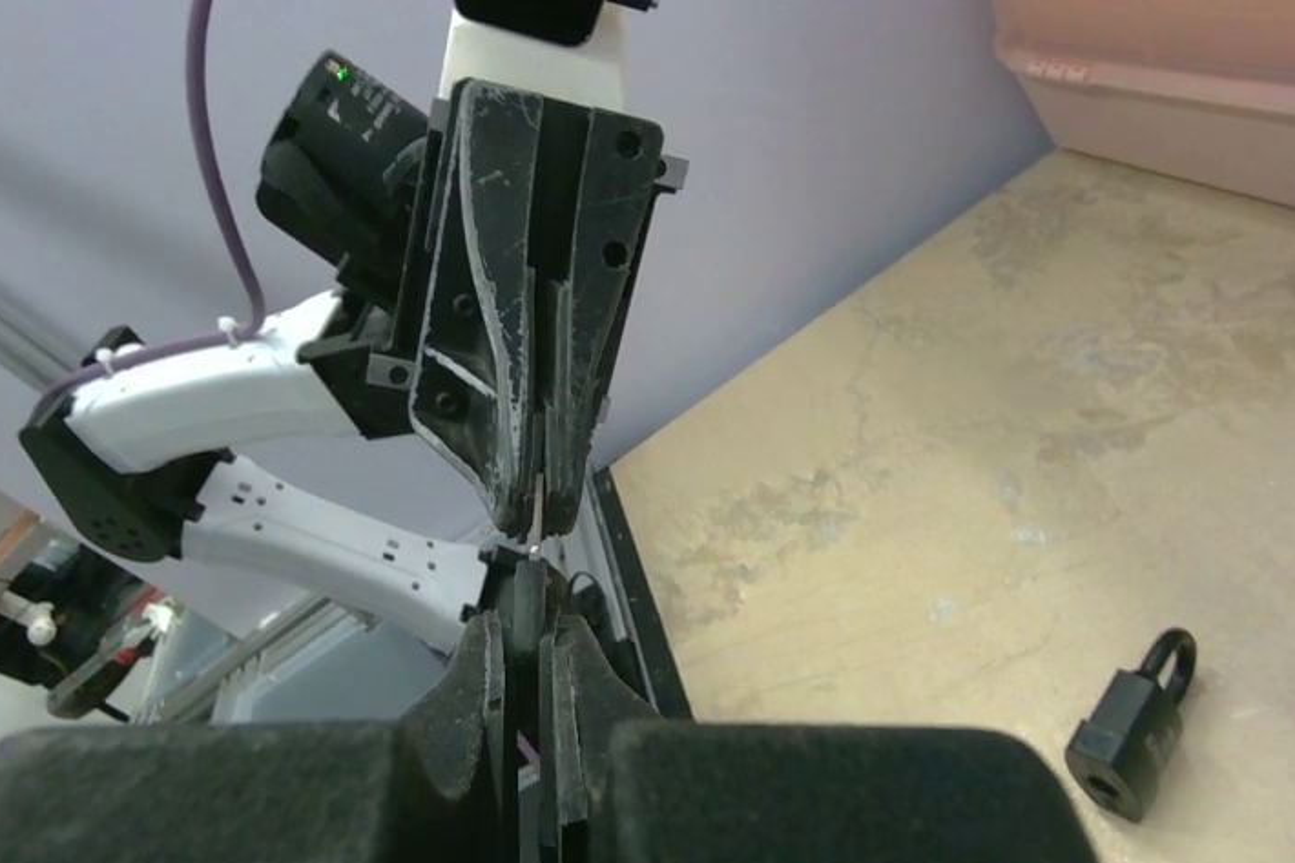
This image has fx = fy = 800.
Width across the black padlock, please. 1.6 in, roughly.
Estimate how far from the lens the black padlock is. Depth: 13.4 in.
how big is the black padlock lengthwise I make the black padlock about 3.6 in.
